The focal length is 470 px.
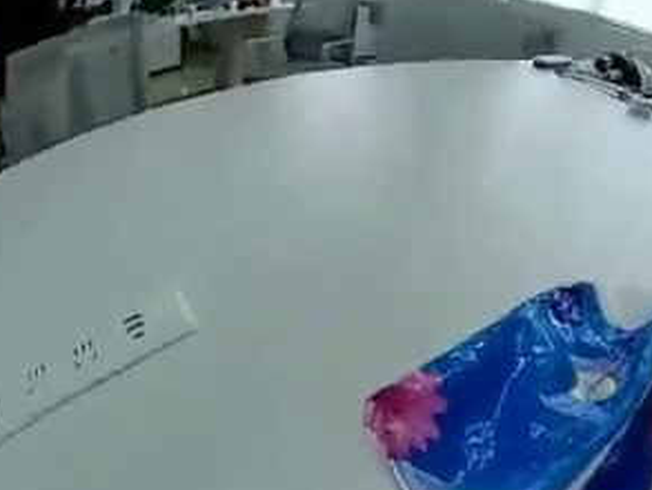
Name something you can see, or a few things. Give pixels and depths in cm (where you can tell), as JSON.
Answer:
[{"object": "flush socket strip", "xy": [43, 379]}, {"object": "blue tissue pack", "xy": [521, 399], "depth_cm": 15.0}, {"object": "white table", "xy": [421, 190], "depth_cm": 44.9}]

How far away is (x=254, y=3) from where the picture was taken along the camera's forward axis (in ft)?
10.35

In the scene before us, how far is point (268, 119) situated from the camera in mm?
665

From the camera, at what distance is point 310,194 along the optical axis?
449 millimetres

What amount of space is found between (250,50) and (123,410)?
2.84 metres

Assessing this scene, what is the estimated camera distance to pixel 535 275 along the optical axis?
32.8 centimetres

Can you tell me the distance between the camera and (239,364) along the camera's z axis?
272mm

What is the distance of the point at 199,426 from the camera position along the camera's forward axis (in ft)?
0.77

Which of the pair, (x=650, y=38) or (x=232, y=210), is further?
(x=650, y=38)

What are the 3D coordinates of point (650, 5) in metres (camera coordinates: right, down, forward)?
(1.314, -1.198, 1.574)

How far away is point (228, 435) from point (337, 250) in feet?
0.57

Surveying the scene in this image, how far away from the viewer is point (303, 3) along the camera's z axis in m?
2.69

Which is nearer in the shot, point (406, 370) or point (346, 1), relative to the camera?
point (406, 370)

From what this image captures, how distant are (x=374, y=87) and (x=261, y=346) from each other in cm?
62.4

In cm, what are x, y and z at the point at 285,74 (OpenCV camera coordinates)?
(-29.5, -101.5, 270.7)

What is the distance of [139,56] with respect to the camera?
1.25 metres

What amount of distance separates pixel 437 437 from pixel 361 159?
407 millimetres

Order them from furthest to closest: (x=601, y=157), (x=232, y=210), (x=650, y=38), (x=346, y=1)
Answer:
1. (x=346, y=1)
2. (x=650, y=38)
3. (x=601, y=157)
4. (x=232, y=210)
